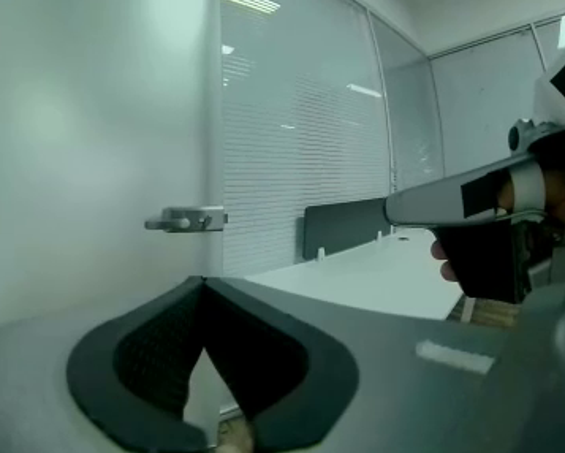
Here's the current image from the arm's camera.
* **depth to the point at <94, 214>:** 0.546 meters
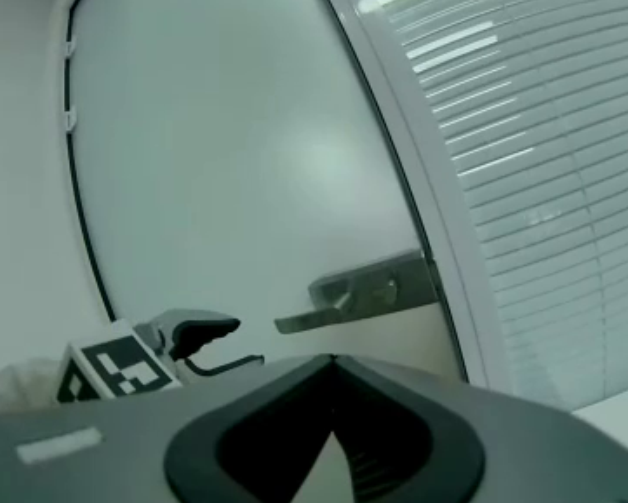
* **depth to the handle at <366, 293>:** 0.338 meters
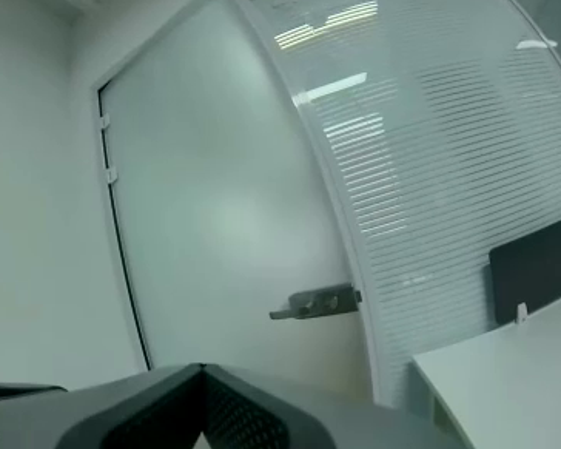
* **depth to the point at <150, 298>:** 0.798 meters
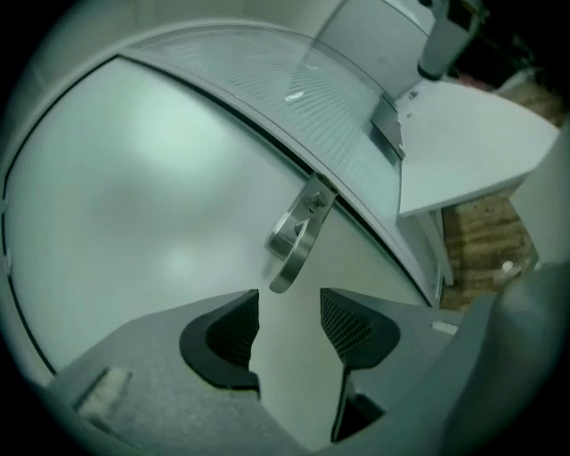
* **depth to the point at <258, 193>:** 0.229 meters
